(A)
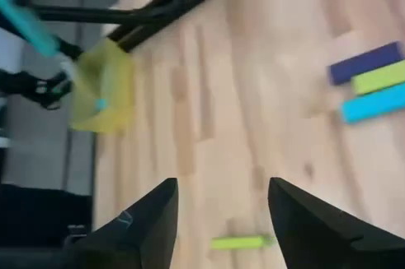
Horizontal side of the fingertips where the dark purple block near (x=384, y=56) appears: right
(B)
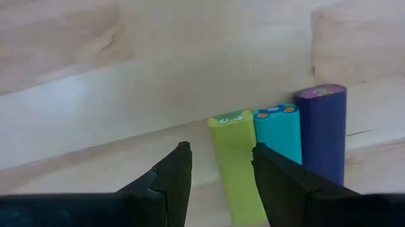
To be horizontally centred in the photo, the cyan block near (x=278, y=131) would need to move left.
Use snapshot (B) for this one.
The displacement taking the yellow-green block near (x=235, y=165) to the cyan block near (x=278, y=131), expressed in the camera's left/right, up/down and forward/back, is 23 millimetres right, 19 millimetres up and 5 millimetres back.
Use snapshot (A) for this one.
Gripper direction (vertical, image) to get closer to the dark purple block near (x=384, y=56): up.
